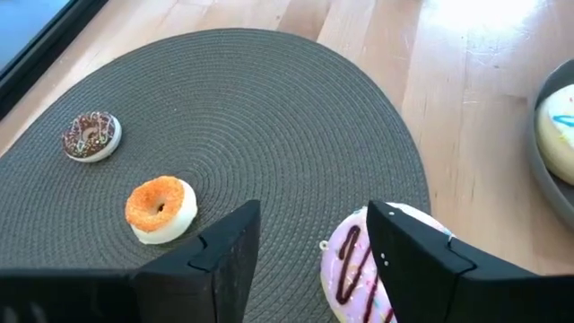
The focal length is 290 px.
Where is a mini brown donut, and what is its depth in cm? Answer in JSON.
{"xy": [92, 135], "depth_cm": 25.3}
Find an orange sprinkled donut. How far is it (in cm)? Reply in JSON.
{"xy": [160, 205], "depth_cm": 21.0}
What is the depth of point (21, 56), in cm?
33.1
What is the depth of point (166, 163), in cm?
24.6
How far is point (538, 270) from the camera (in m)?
0.176
